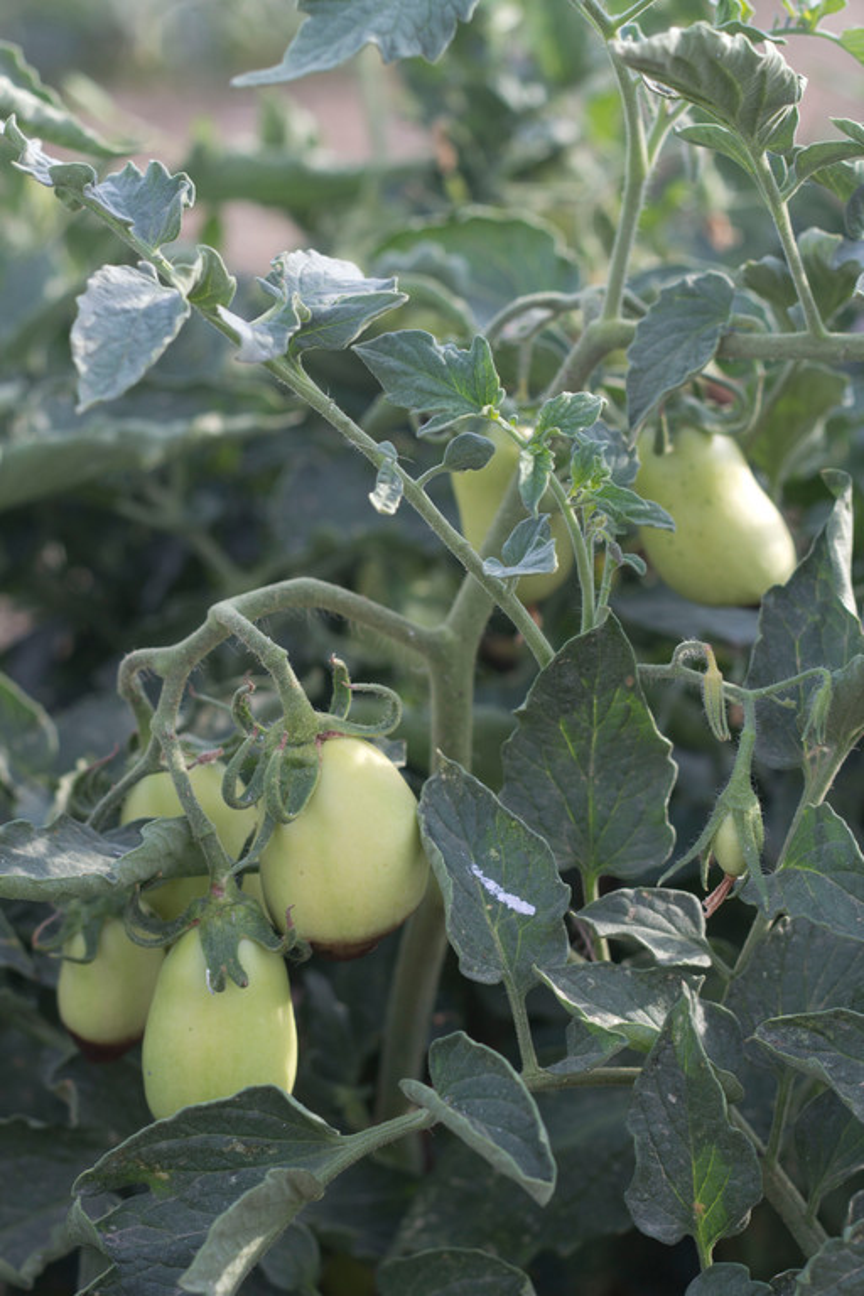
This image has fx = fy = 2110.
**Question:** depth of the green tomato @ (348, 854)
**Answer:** 589 mm

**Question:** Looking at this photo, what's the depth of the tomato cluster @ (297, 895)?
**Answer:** 594 mm

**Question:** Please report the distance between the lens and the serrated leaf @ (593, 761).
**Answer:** 609 mm

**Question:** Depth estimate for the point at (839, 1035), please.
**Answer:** 559 mm

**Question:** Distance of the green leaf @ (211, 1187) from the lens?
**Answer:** 567 mm

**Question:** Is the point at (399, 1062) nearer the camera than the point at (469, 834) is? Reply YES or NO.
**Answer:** NO

